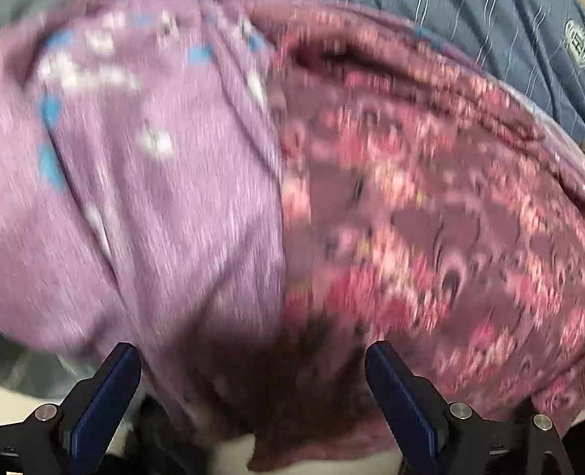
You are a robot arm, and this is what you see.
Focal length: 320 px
Question: Which is farther away in this picture, the surface at (488, 44) or the surface at (416, 389)?
Answer: surface at (488, 44)

Question: Estimate how far the surface at (484, 62) lies from the surface at (488, 44) in the physical scene. (in millimeters) Roughly is fine. Just the number.
Answer: 39

Question: Distance from the surface at (84, 444) to the surface at (418, 455) (millimeters)? Roughly is fine. Just the number.
Answer: 81

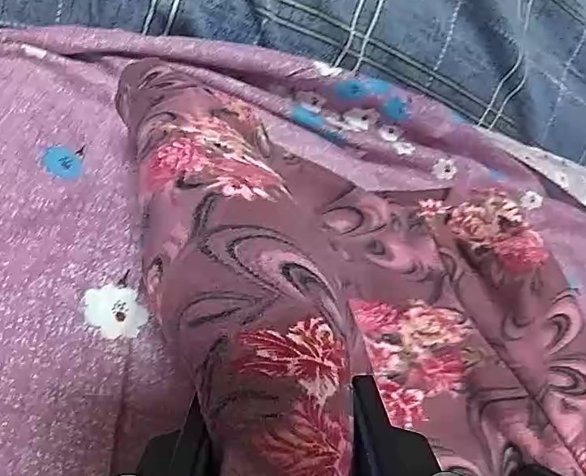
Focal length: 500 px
Question: Which is farther away in this picture, the surface at (83, 156) or the surface at (301, 134)?
Answer: surface at (301, 134)

Question: Estimate how far the surface at (69, 23) lies from the surface at (284, 124) in the physical scene. (in millimeters) Roughly is fine. Just the number.
Answer: 138

Question: Distance from the surface at (301, 134) to the surface at (349, 471) (millimeters)? Roughly is fine. Just the number.
Answer: 219

